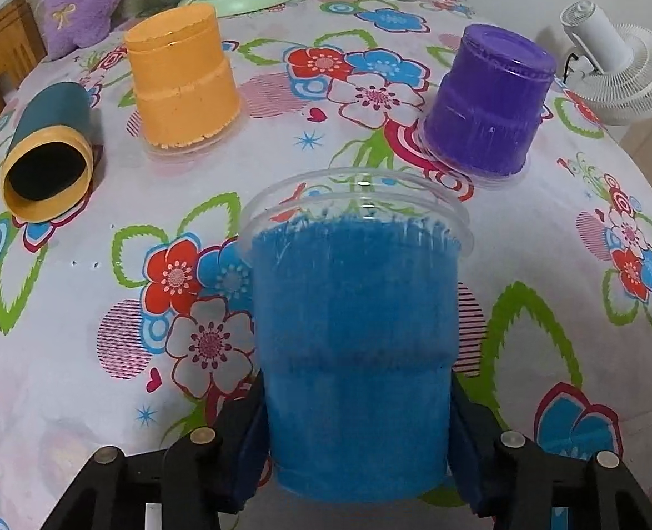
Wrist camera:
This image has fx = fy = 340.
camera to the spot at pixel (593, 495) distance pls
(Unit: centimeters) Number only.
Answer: 4.6
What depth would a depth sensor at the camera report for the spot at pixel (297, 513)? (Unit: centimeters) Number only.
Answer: 10.2
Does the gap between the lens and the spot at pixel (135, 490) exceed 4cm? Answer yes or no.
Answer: Yes
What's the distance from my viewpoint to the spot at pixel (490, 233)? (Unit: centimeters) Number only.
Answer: 16.5
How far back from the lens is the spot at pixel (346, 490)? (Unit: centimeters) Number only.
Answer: 7.3
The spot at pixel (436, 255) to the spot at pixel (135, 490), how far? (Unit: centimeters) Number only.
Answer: 10.1
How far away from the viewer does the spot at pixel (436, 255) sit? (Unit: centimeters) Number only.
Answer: 8.6
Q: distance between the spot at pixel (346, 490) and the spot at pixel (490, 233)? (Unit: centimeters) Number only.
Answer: 14.4
